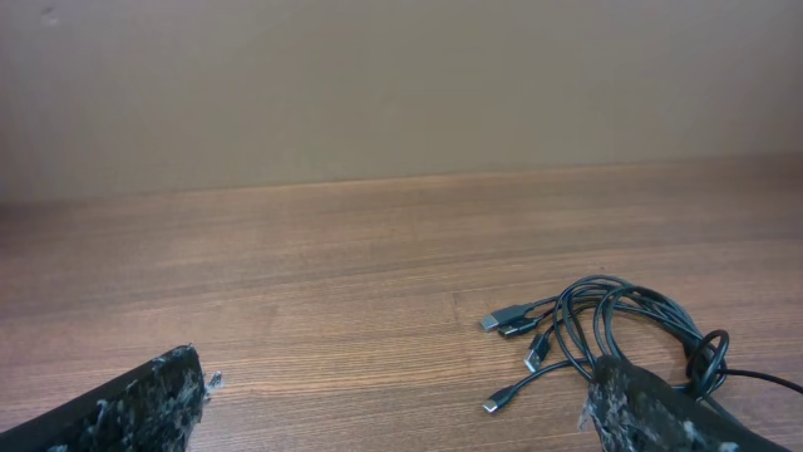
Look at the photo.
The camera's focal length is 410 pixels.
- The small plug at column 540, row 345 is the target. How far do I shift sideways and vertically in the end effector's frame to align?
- 10.9 cm to the right, 15.1 cm down
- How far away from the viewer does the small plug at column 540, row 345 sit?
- 31.9 cm
